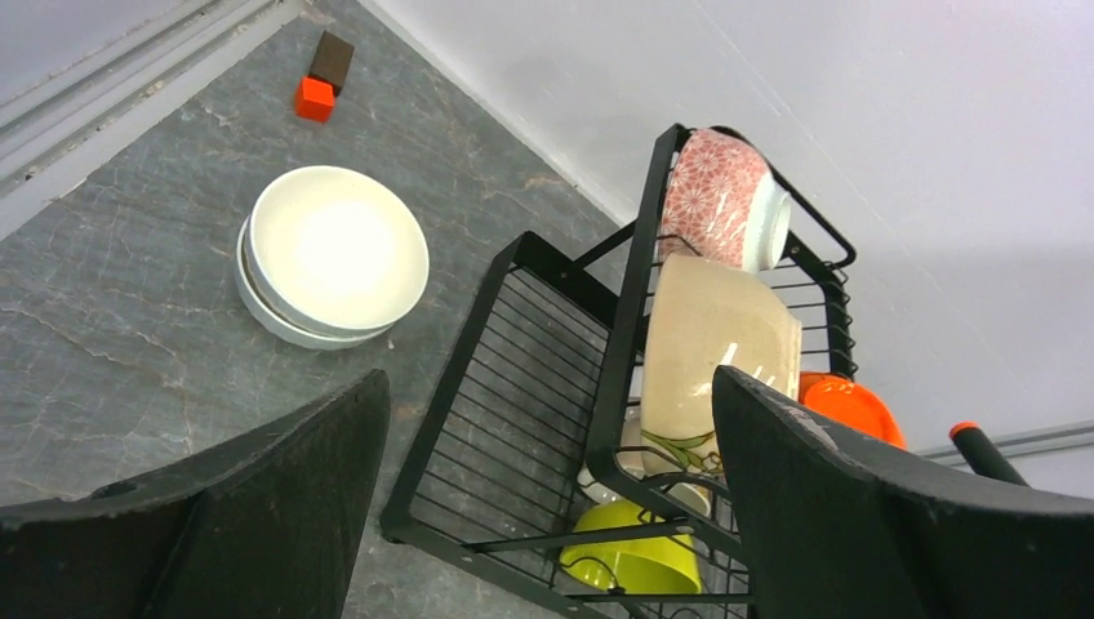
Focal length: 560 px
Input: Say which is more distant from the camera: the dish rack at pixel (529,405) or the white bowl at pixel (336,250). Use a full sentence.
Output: Checking the dish rack at pixel (529,405) against the white bowl at pixel (336,250), the farther from the camera turns out to be the dish rack.
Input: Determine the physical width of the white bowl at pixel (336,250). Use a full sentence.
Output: The true width of the white bowl at pixel (336,250) is 0.114 metres.
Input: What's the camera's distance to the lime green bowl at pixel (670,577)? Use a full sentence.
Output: The distance from the camera to the lime green bowl at pixel (670,577) is 0.441 metres.
